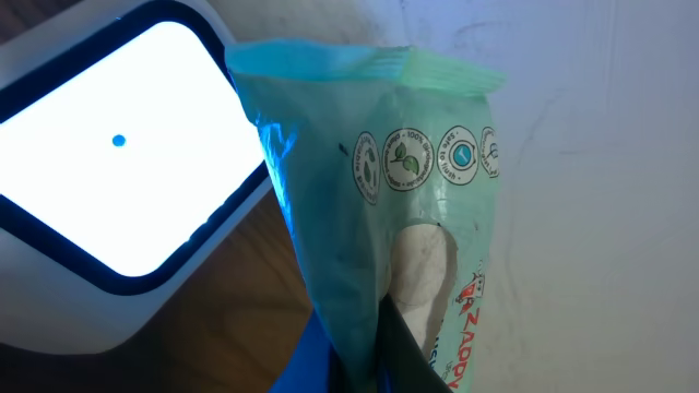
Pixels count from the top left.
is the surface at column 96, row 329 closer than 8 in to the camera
yes
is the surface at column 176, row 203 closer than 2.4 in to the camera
no
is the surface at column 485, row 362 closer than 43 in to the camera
yes
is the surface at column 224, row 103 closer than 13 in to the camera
yes
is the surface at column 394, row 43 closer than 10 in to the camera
yes
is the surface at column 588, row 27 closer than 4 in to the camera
no
